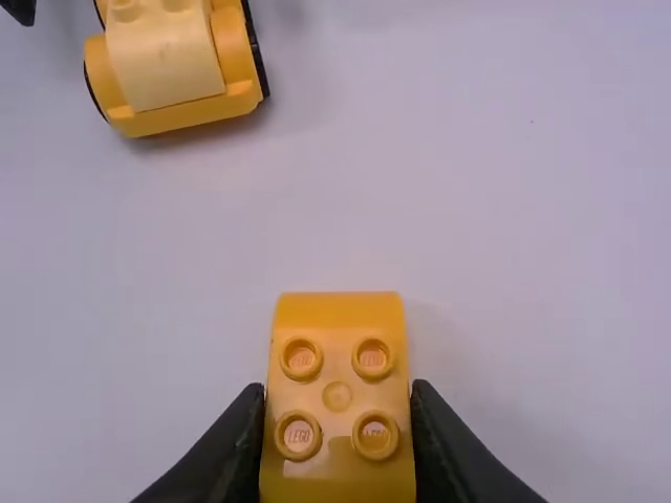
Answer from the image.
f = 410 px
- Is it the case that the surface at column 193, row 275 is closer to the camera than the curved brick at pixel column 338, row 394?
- No
